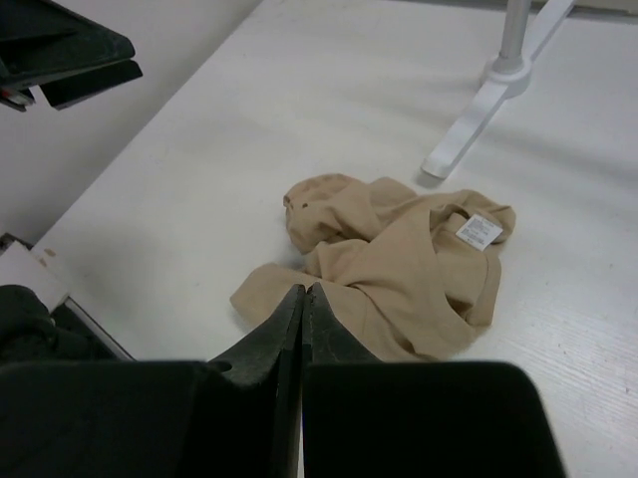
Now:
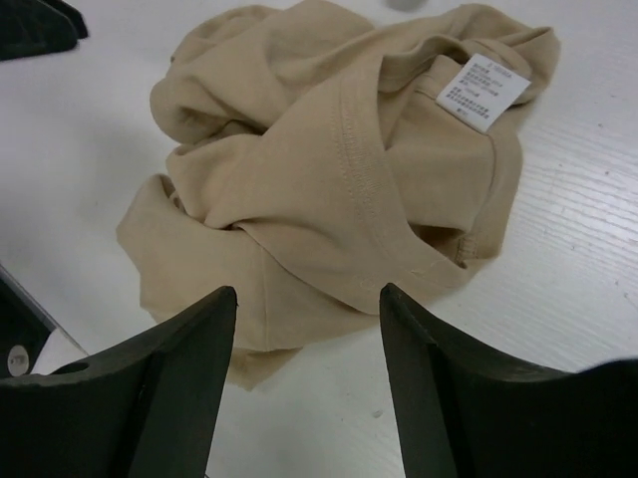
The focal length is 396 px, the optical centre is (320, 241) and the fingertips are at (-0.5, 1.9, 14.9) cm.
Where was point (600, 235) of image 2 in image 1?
[547, 318]
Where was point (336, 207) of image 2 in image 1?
[410, 280]
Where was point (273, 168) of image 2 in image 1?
[379, 256]
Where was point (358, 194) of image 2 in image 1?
[421, 274]
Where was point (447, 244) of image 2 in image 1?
[462, 314]
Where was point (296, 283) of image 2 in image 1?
[383, 321]
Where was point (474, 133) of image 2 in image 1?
[476, 252]
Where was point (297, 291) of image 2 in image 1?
[382, 327]
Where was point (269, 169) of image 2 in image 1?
[376, 257]
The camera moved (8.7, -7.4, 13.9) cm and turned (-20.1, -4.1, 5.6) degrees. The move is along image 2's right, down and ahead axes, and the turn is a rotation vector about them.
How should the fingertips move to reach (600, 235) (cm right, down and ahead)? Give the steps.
In image 1: (547, 318)
Lens distortion: small
Without the rotation = (547, 318) rotated by (20.1, 4.1, -5.6) degrees = (587, 153)
Parallax in y = 153 - 235 = -82 px
Pixels from centre = 153 - 241 = -88 px
Depth = (focal length · move down - pixels from centre · move ahead) / parallax = (396 · (-7.4) - (-88) · 13.9) / (-82) = (-2930.4 - (-1223.2)) / (-82) = -1707.2 / (-82) = 20.8 cm
Right of the camera ≈ 14.9 cm
Down from the camera ≈ -0.3 cm
From the fingertips = (right, down, depth) - fingertips = (14.9, -0.3, 20.8) - (-0.5, 1.9, 14.9) = (15.4, -2.2, 5.9) cm
Between the fingers? no
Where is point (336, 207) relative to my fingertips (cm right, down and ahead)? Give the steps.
In image 1: (410, 280)
Lens distortion: small
Without the rotation = (410, 280) rotated by (20.1, 4.1, -5.6) degrees = (441, 127)
Parallax in x = 441 - 336 = 105 px
Pixels from centre = 441 - 320 = 121 px
Depth = (focal length · move right - pixels from centre · move ahead) / parallax = (396 · 8.7 - 121 · 13.9) / 105 = (3445.2 - 1681.9) / 105 = 1763.3 / 105 = 16.8 cm
Right of the camera = (x - centre x) · depth / focal length = (336 - 320) · 16.8 / 396 = 0.7 cm
Down from the camera = (y - centre y) · depth / focal length = (207 - 241) · 16.8 / 396 = -1.4 cm
From the fingertips = (right, down, depth) - fingertips = (0.7, -1.4, 16.8) - (-0.5, 1.9, 14.9) = (1.2, -3.3, 1.9) cm
Between the fingers? no
